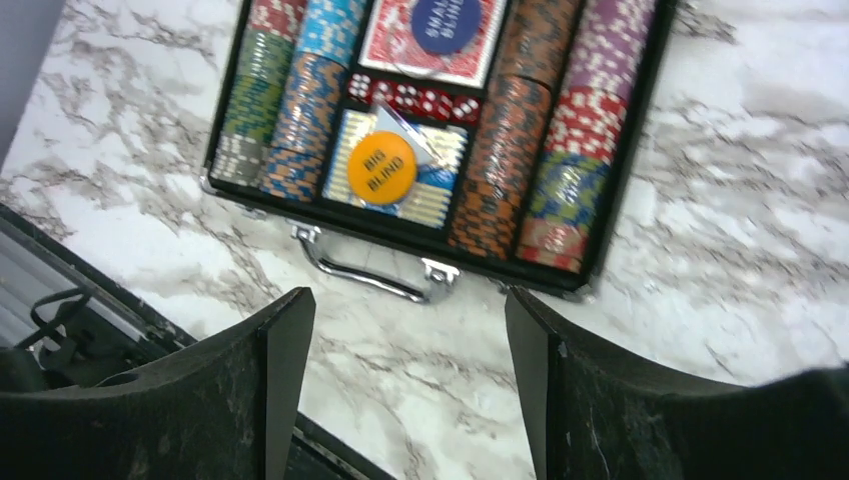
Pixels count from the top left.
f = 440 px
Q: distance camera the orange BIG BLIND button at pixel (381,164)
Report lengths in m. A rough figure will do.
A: 0.29
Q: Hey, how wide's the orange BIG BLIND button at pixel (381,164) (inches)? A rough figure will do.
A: 2
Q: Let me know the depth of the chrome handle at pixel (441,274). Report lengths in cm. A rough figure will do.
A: 28
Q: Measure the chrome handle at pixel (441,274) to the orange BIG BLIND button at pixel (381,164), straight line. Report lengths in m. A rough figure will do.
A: 0.08
